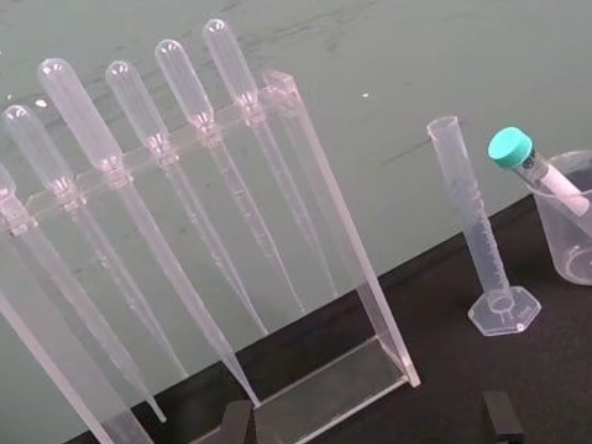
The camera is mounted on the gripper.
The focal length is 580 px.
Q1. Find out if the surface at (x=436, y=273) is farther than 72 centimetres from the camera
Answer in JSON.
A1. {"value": false}

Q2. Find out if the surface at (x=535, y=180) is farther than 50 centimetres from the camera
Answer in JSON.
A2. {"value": false}

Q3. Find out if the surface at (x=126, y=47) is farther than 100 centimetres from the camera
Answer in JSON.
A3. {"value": false}

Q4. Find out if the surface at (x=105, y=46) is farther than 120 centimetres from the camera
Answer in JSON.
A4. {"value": false}

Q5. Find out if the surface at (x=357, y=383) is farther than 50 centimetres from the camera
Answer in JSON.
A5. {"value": false}

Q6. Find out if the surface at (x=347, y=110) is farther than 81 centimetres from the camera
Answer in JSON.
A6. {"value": false}

